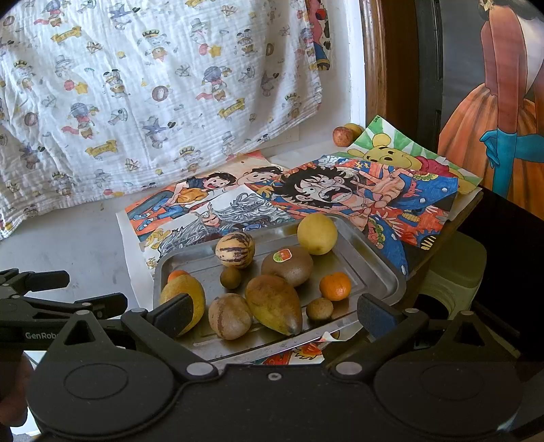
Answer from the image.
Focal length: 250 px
please estimate depth for the spot at (285, 274)
Answer:
288 millimeters.
please estimate depth for the spot at (260, 197)
Answer:
505 millimeters.
please estimate depth for the spot at (137, 132)
Answer:
457 millimeters.
please estimate depth for the spot at (102, 279)
Answer:
589 millimeters.
please estimate depth for the spot at (399, 391)
Answer:
44 millimeters.
